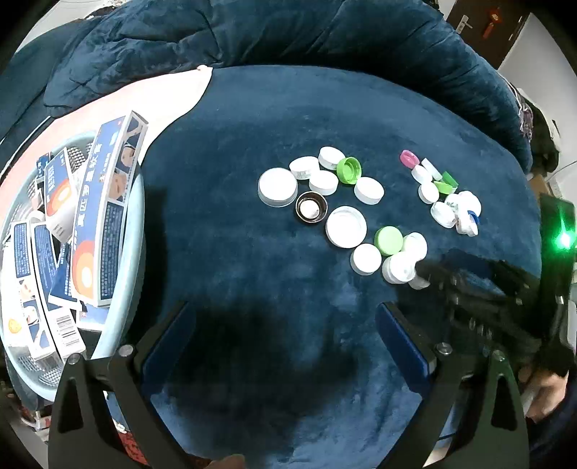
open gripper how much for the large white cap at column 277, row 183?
3.9 centimeters
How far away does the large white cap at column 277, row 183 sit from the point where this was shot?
About 21.9 centimeters.
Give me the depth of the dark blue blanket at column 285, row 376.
16.4 centimeters from the camera.
